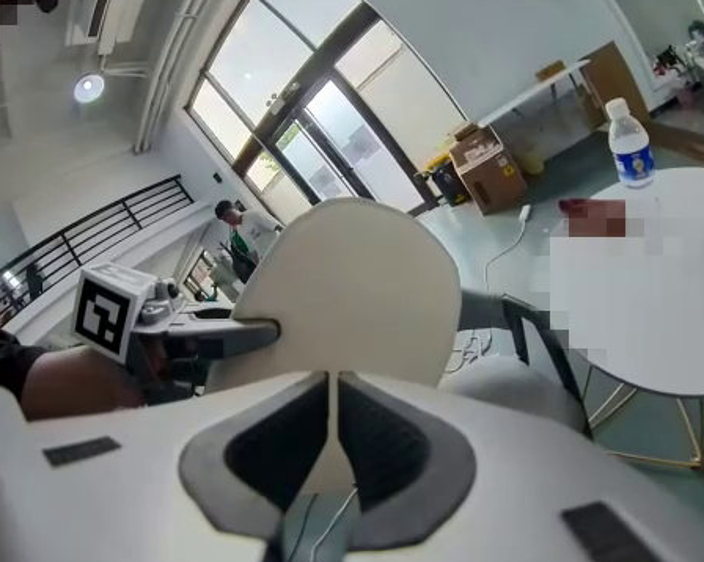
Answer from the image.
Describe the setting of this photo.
It is a bright indoor room with high ceilings, large glass doors and a railed upper level.
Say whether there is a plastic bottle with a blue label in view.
Yes, a plastic bottle with a blue label is standing on the round white table.
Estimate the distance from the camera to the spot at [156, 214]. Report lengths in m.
Approx. 3.48 meters.
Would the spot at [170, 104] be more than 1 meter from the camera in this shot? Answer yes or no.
Yes.
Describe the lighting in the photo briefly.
Bright daylight through glass, plus a ceiling lamp
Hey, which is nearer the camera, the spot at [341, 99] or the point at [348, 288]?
The point at [348, 288].
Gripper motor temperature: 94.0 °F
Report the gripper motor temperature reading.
The gripper motor temperature is 94.0 °F.
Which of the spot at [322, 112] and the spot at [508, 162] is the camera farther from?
The spot at [322, 112].
